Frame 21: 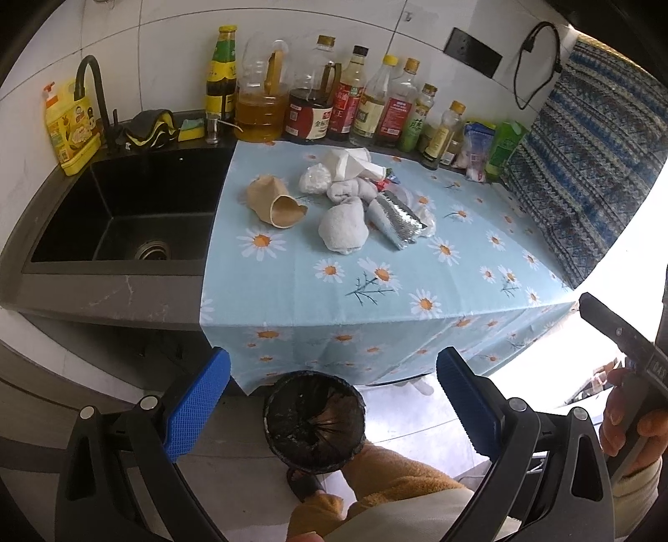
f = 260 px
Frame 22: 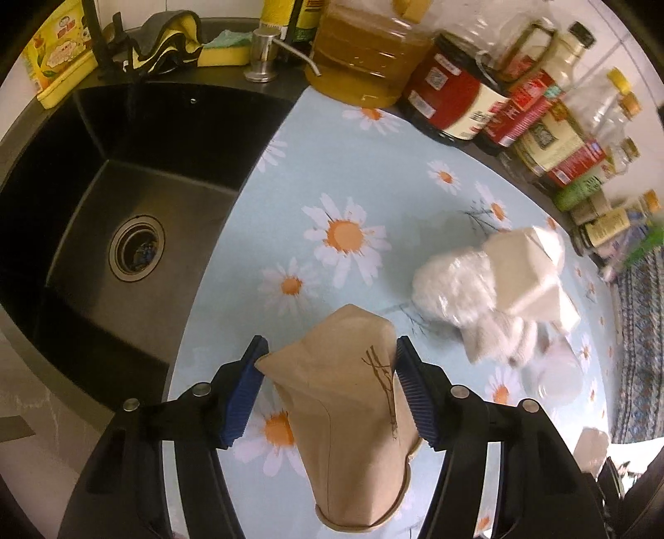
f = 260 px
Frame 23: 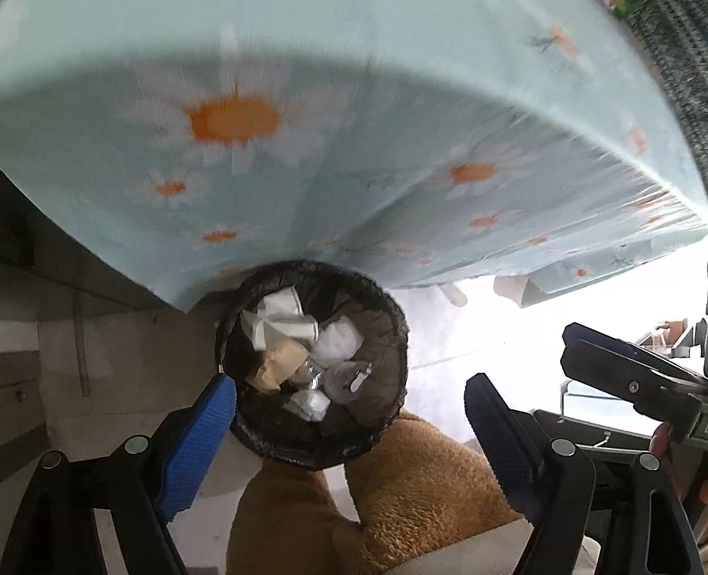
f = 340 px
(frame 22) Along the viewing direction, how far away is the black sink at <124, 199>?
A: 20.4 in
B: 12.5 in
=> B
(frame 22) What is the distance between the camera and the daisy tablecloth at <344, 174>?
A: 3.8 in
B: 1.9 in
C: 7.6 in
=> C
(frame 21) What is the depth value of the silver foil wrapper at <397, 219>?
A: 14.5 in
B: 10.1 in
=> A
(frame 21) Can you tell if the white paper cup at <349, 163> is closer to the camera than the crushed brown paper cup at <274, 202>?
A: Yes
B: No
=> B
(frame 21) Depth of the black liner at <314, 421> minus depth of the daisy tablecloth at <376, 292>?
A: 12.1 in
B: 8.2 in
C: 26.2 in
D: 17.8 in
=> A
